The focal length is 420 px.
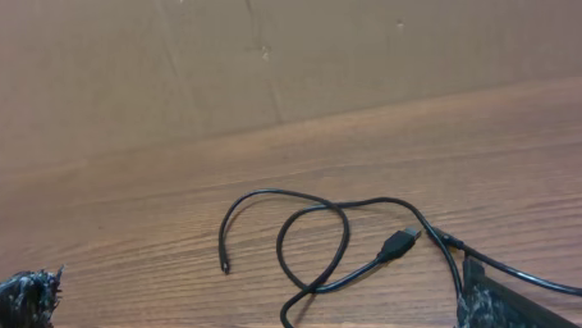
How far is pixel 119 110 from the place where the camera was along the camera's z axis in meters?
0.693

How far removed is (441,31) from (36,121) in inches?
27.67

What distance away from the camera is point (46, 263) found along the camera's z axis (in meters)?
0.478

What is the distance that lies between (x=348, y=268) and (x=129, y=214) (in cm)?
30.9

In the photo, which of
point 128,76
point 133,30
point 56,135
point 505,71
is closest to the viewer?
point 505,71

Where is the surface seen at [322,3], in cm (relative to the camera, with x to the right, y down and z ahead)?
(4.3, -21.8, 55.7)

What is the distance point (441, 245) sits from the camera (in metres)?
0.348

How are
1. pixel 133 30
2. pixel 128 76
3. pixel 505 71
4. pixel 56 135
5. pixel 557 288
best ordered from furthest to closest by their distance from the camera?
pixel 56 135
pixel 128 76
pixel 133 30
pixel 505 71
pixel 557 288

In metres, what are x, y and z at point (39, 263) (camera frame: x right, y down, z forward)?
(-0.304, 0.120, 0.482)

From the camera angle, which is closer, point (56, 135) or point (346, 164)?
point (346, 164)

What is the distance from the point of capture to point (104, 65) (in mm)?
655

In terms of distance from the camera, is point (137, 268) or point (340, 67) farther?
point (340, 67)

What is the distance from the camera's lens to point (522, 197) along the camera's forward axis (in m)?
0.378

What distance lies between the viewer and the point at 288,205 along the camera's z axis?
0.458 metres

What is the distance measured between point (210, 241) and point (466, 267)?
24.3cm

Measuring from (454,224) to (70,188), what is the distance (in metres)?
0.573

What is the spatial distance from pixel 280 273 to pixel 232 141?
31.8 centimetres

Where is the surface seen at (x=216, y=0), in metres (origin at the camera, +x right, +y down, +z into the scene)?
(-0.107, -0.234, 0.577)

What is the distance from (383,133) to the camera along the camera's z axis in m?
0.544

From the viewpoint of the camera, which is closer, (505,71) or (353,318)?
(353,318)

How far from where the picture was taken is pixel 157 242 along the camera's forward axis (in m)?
0.457

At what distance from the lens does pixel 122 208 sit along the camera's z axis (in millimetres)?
550

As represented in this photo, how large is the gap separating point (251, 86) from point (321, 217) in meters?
0.285
